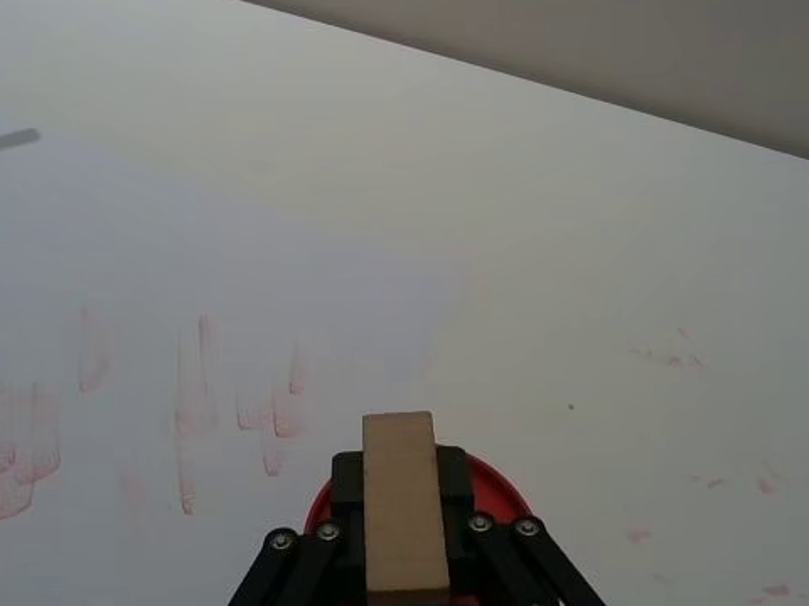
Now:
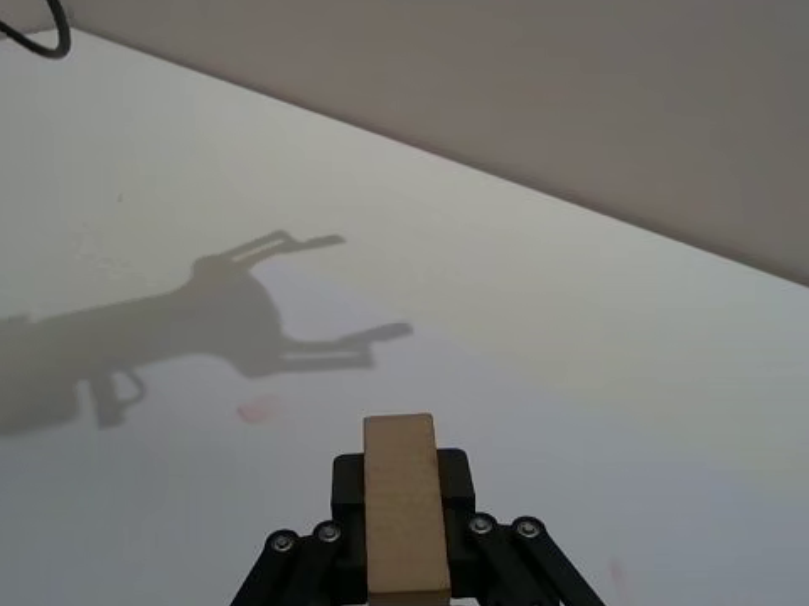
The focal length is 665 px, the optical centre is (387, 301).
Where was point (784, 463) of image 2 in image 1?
[411, 214]
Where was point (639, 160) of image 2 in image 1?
out of view
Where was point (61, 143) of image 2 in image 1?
out of view
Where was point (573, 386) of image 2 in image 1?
[209, 169]
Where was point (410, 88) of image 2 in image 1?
out of view
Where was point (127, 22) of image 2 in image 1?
out of view
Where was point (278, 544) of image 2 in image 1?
on the gripper
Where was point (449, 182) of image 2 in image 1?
out of view
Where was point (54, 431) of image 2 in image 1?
out of view
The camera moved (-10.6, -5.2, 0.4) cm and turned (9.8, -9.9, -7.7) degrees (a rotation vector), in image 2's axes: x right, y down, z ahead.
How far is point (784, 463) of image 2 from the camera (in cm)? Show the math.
Match in image 1: (411, 214)
Lens distortion: small
Without the rotation = (411, 214) rotated by (-9.8, 9.9, 7.7) degrees = (531, 339)
Parallax in x = 531 - 784 = -253 px
Pixels from centre = 531 - 387 = 144 px
Depth = (focal length * move right - pixels from centre * move ahead) / parallax = (665 * (-10.6) - 144 * 0.4) / (-253) = (-7049 - 57.6) / (-253) = -7106.6 / (-253) = 28.1 cm
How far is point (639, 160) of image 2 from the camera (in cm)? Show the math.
Match in image 1: out of view, so can't triangulate
Estimated depth ≈ 40.9 cm
